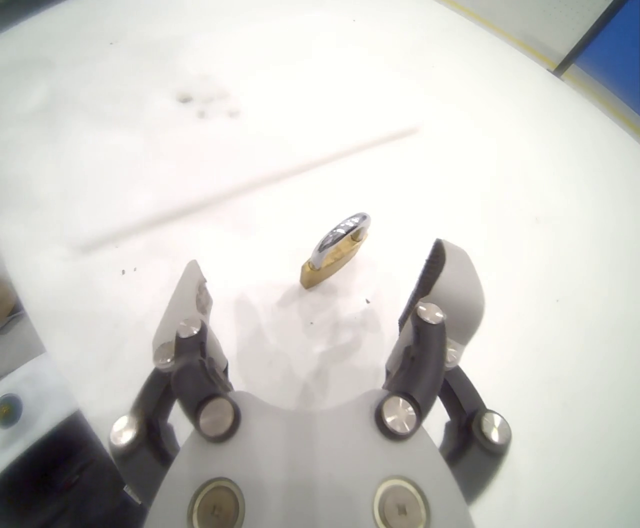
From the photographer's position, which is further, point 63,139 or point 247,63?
point 247,63

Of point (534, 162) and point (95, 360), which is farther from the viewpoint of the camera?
point (534, 162)

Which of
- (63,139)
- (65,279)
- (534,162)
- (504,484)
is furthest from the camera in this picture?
(534,162)

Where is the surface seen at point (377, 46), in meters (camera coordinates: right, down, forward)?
(0.075, -0.244, 0.269)

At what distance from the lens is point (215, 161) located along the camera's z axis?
7.37 inches

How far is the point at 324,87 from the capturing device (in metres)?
0.233

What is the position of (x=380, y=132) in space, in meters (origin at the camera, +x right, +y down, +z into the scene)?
(0.061, -0.113, 0.218)

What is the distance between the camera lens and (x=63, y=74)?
210 millimetres

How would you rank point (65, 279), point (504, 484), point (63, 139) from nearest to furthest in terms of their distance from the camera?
1. point (504, 484)
2. point (65, 279)
3. point (63, 139)

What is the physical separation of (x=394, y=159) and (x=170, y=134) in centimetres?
18.9

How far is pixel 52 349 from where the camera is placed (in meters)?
0.135

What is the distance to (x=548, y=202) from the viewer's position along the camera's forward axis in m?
0.209

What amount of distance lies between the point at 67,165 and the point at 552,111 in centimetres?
48.9

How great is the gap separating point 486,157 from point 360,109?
128mm

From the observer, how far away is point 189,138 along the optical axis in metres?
0.192

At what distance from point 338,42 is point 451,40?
0.509 feet

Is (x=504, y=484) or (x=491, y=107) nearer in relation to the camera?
(x=504, y=484)

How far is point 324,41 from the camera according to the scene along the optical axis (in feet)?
0.865

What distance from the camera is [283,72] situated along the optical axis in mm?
235

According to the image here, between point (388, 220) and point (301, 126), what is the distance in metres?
0.113

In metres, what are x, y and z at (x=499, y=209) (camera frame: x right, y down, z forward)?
(0.160, -0.039, 0.201)

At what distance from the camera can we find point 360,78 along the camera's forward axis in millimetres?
244

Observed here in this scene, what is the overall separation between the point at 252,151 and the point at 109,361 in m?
0.173
